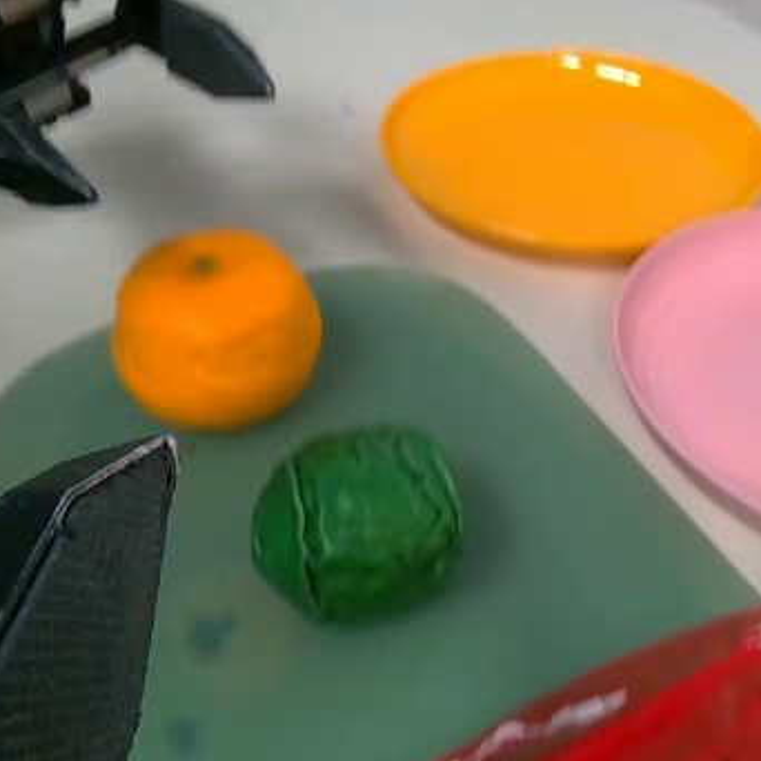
Confirm or deny: the orange fruit is wider than 0.12 meters. (yes/no)
Answer: No
From where this photo was taken, how far away is the orange fruit?
Answer: 0.278 meters
How far from the camera would you say the yellow plate is?
Answer: 0.465 meters
